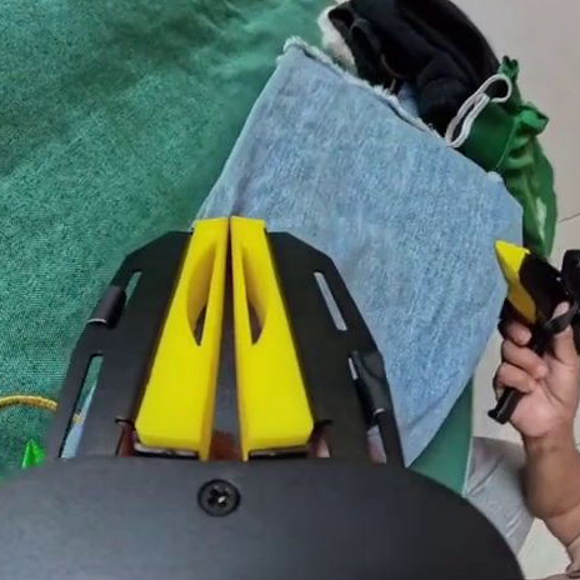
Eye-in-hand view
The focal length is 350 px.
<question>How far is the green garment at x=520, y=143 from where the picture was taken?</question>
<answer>17.7 inches</answer>
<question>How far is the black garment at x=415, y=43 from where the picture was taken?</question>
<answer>16.5 inches</answer>
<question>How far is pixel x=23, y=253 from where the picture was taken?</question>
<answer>6.5 inches</answer>
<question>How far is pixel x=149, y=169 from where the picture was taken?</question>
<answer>9.4 inches</answer>
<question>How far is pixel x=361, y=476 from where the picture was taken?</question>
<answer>2.3 inches</answer>
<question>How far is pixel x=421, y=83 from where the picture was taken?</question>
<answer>16.8 inches</answer>
